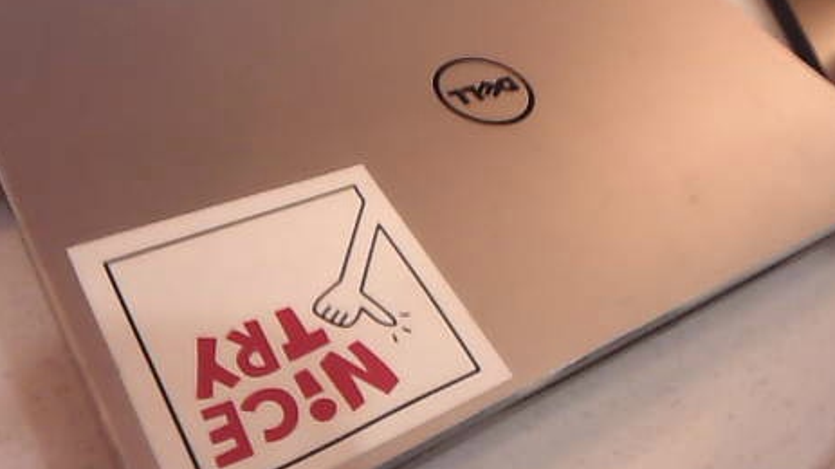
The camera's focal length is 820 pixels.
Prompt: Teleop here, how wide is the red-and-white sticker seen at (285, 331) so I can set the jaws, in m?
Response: 0.09 metres

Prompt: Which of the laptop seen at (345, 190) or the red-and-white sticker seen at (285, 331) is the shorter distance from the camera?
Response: The red-and-white sticker

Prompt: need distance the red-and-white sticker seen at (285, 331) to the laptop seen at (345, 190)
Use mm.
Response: 57 millimetres

